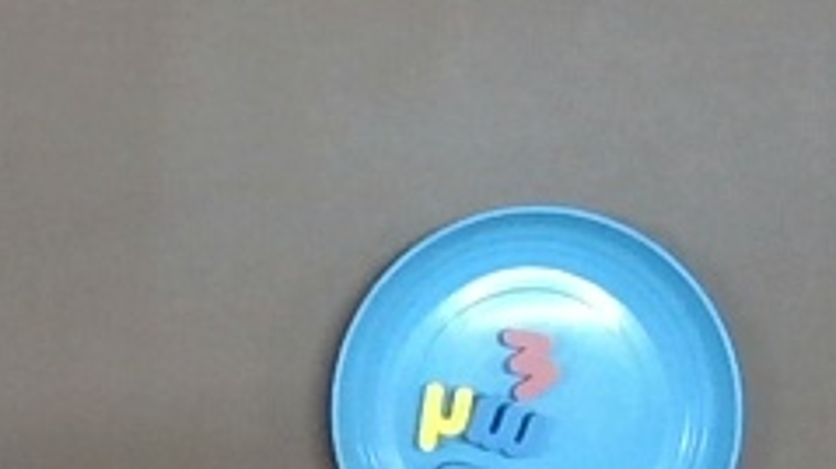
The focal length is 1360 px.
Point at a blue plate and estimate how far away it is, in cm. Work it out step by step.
Location: (540, 400)
Endpoints: (334, 413), (739, 413)
Size in the image = 739 - 334 = 405 px
True size ~ 19.5 cm
Distance = focal length * true size / size in the image = 1360 * 19.5 / 405 = 65.5 cm
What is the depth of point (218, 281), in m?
0.67
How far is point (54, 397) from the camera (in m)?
0.67
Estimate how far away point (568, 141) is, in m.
0.67
